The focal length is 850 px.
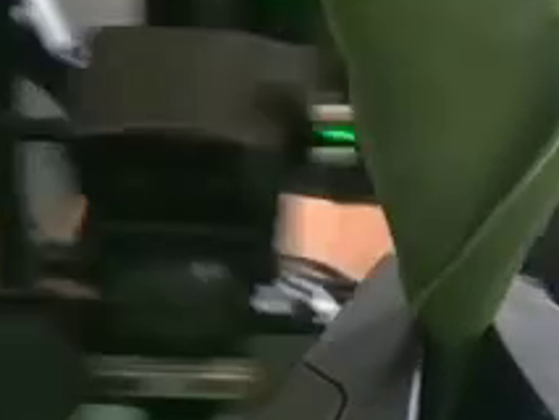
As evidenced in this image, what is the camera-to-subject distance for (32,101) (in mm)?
502

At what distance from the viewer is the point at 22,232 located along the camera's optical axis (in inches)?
22.25

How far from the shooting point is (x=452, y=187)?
0.274 feet

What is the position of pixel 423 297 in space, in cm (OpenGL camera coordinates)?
(1.5, -0.9, -8.9)

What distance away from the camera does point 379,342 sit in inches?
3.12

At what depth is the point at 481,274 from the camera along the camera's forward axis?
86 millimetres

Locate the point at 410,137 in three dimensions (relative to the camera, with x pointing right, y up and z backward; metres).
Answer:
(0.013, 0.007, -0.083)

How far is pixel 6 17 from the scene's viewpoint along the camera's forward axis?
467 millimetres

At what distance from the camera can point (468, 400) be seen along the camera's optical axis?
8.8 cm

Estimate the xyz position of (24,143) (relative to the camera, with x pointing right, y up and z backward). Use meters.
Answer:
(-0.148, 0.040, -0.521)

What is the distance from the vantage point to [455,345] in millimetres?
90

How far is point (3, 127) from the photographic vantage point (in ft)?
1.673
